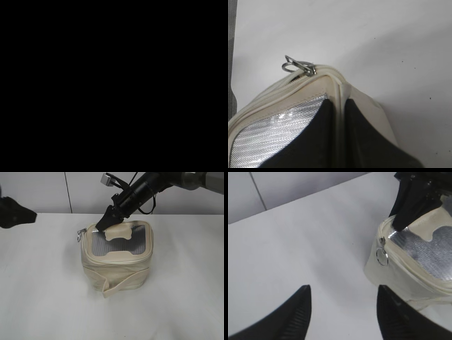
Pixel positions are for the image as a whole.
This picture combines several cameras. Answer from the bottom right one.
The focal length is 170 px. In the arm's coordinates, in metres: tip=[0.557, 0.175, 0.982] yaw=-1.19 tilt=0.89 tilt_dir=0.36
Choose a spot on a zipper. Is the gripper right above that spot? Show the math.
Zipper: at (381, 256)
Spot straight below the gripper: (338, 328)
Offset right in the image ≈ 0.060 m
Offset up in the image ≈ 0.088 m
Image right, in the arm's axes = (cos(yaw), sin(yaw)) = (cos(-1.19), sin(-1.19)) = (0.372, -0.928)
Image up, in the arm's axes = (-sin(yaw), cos(yaw)) = (0.928, 0.372)
Move = offset right × image right + offset up × image up = 0.060 × (0.372, -0.928) + 0.088 × (0.928, 0.372) = (0.104, -0.023) m
Goal = tip + move = (0.557, 0.175) + (0.104, -0.023) = (0.661, 0.152) m
Length of the move = √(0.104² + (-0.023)²) = 0.107 m
Lined up (within 0.02 m)? 0.107 ≥ 0.02, so no
